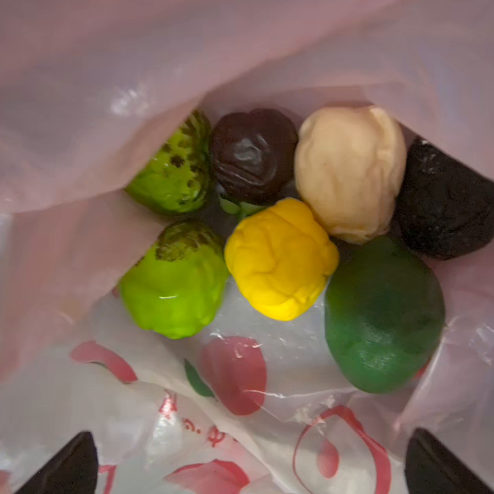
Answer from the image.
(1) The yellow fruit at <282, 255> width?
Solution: About 6.1cm.
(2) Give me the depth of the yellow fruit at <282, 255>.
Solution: About 19.9cm.
